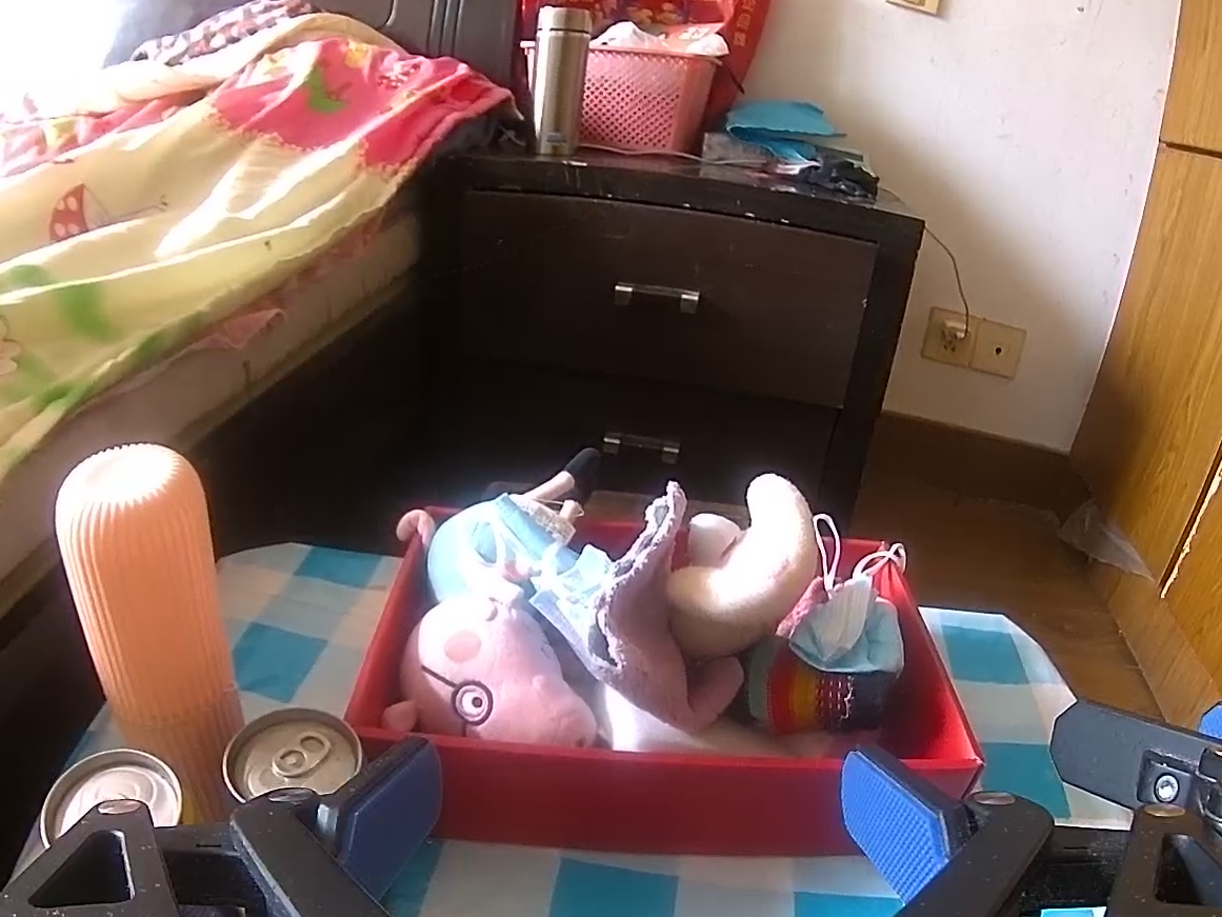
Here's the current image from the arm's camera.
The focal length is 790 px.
[request] Does the width of the thing at (744, 576) exceed 0.1 m?
[reply] no
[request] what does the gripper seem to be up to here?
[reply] it looks like it's picking up or sorting soft toys and other things in an open box on a checkered cloth.
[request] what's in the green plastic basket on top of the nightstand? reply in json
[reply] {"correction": "the basket is pink, not green", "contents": "something white, maybe plastic or cloth"}
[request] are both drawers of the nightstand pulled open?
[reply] no, both drawers look shut.
